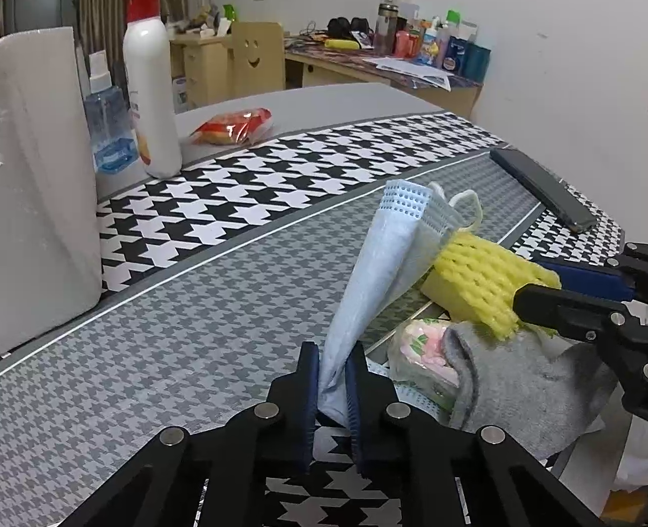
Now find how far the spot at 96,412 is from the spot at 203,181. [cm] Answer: 19.9 cm
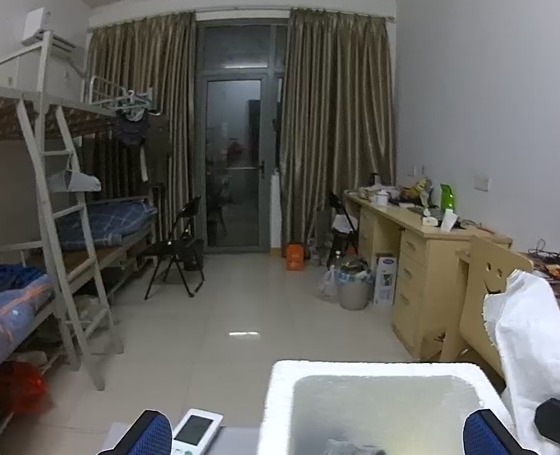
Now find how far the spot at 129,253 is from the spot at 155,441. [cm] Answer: 327.7 cm
